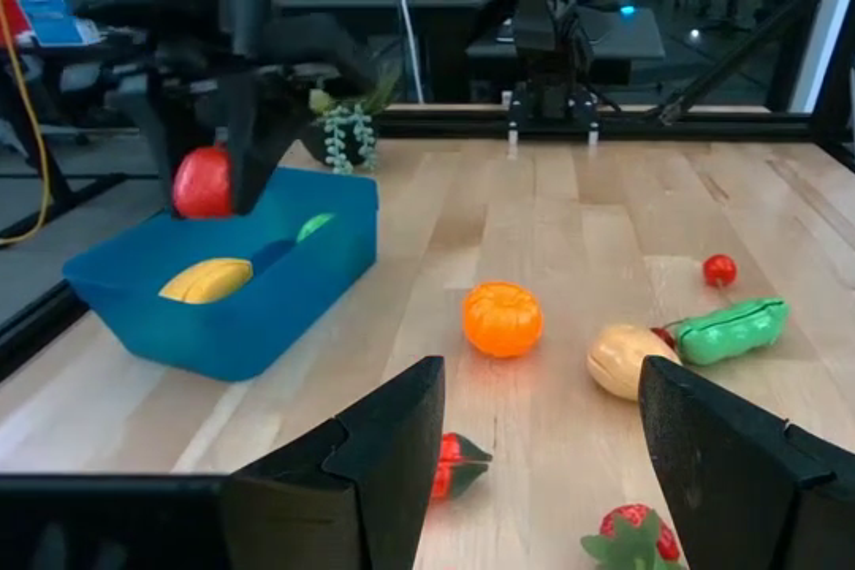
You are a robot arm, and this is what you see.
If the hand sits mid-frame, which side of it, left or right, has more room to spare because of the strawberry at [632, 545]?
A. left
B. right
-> A
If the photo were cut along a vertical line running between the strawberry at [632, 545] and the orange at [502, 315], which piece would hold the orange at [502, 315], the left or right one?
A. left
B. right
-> A
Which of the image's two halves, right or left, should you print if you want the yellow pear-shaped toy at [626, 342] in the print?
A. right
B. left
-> A
